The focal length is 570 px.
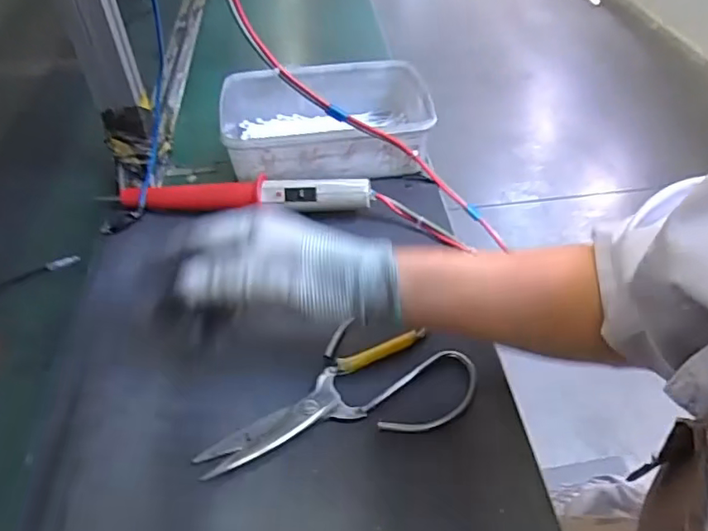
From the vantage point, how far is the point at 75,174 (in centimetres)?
66.2

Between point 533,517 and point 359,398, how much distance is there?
13.7 cm

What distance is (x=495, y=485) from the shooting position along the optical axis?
0.36m

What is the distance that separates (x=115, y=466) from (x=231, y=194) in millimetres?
275

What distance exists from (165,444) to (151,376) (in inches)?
2.30

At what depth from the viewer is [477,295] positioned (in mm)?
370

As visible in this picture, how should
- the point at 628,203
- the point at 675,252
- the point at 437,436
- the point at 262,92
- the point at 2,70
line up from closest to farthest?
the point at 675,252 < the point at 437,436 < the point at 262,92 < the point at 2,70 < the point at 628,203

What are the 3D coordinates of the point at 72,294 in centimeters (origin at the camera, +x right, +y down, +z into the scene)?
(-24.5, 2.6, 49.2)

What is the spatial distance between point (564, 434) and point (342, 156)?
0.84 meters

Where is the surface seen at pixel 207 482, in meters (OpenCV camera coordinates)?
(-0.095, 0.141, 0.367)

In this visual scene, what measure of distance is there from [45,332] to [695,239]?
46.4cm

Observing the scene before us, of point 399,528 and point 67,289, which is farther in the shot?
point 67,289

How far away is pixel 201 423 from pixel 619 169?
1.84 metres

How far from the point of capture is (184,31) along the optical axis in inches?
37.61

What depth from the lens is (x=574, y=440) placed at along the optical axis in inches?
44.76

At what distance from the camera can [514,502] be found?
35.5cm

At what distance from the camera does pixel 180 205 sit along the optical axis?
565 mm

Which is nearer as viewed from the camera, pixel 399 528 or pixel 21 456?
pixel 399 528

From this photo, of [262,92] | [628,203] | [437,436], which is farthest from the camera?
[628,203]

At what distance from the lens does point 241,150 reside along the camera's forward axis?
55.8 centimetres

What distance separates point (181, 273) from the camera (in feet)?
1.19

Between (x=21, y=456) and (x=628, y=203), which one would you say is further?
(x=628, y=203)

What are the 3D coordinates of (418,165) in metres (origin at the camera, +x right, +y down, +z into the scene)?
(0.067, -0.106, 0.595)
